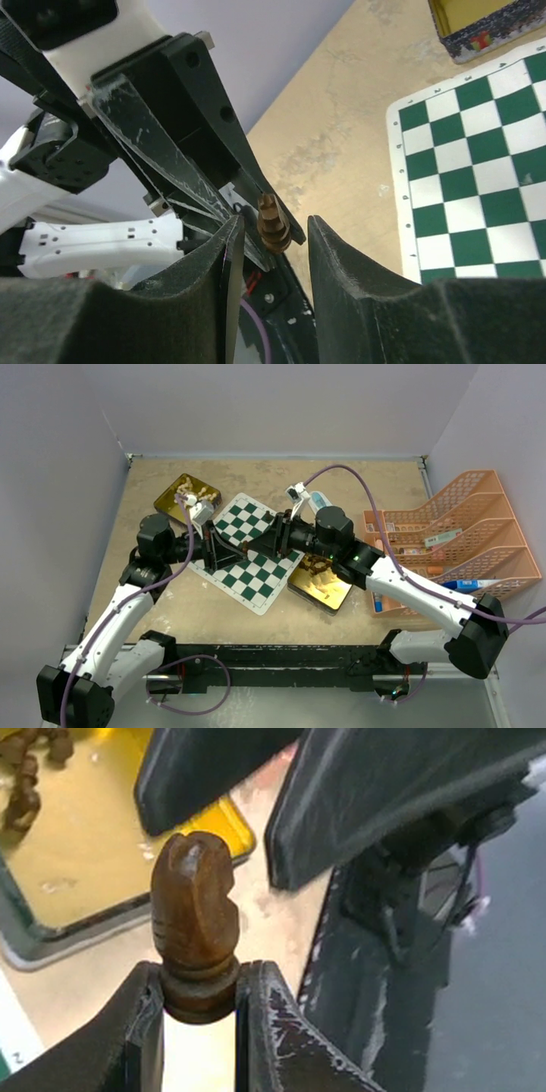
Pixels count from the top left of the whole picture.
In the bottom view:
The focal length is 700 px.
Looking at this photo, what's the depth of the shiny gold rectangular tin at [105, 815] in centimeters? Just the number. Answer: 48
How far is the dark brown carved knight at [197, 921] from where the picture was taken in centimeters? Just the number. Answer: 12
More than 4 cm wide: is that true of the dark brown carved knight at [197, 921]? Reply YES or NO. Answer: NO.
